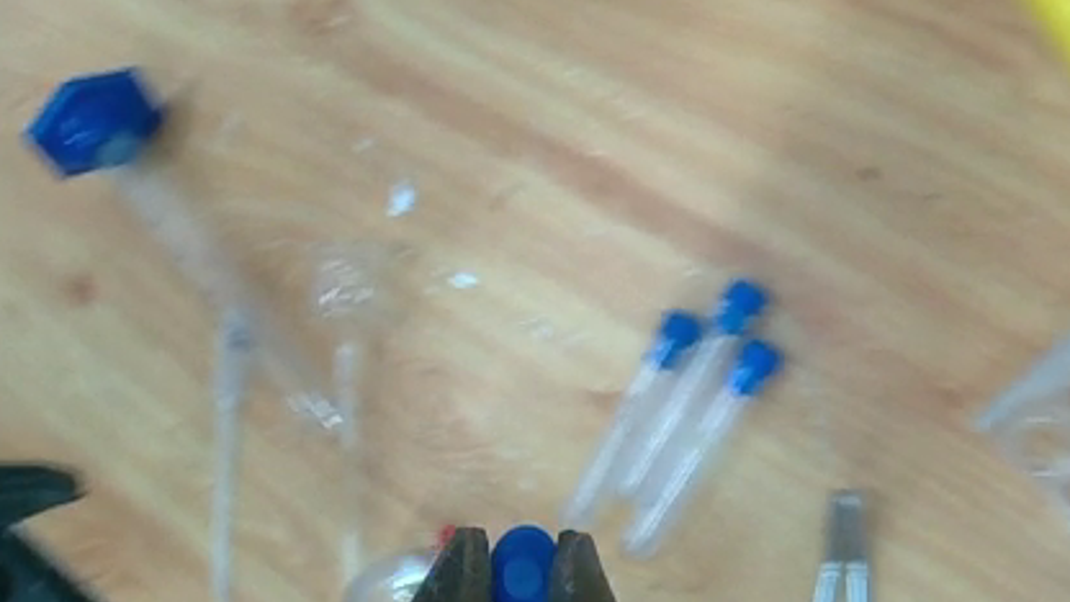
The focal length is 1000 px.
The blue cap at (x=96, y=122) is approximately 4.8 centimetres in width.
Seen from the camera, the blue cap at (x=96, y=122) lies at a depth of 39.9 centimetres.
